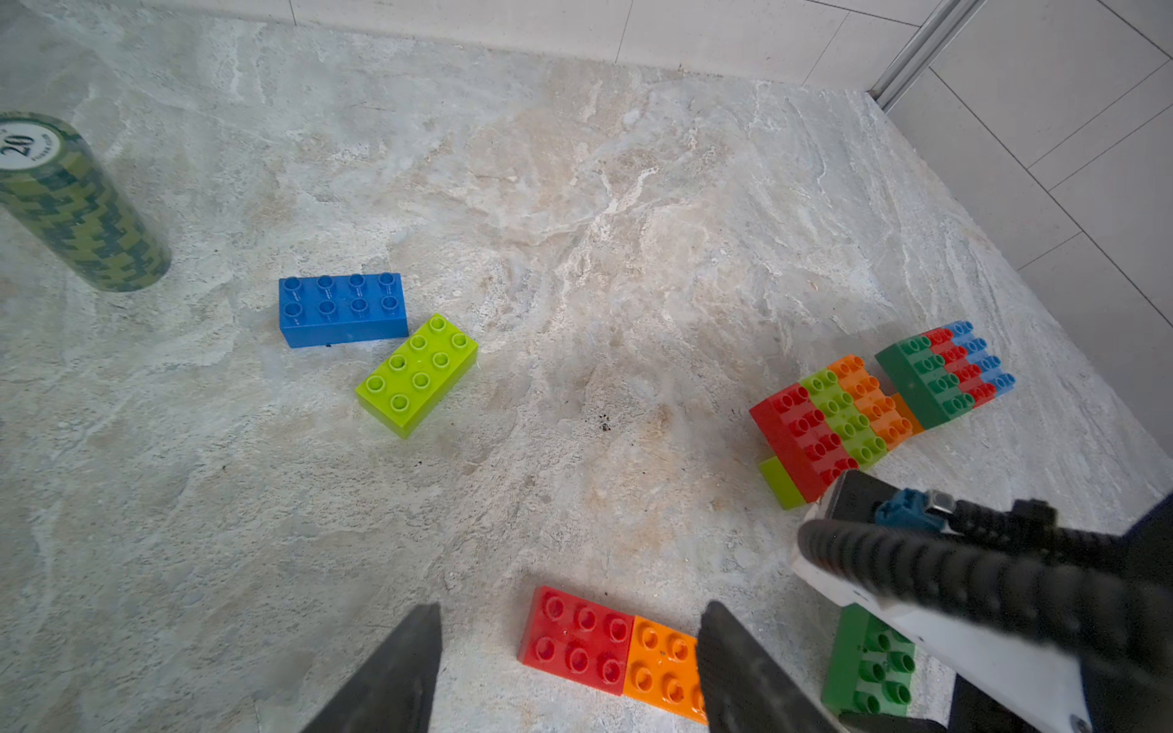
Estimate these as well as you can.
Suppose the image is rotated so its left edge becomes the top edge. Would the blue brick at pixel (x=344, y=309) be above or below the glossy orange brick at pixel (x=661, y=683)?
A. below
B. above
B
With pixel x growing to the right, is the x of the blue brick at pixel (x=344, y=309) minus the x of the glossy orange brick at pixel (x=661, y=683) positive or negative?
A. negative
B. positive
A
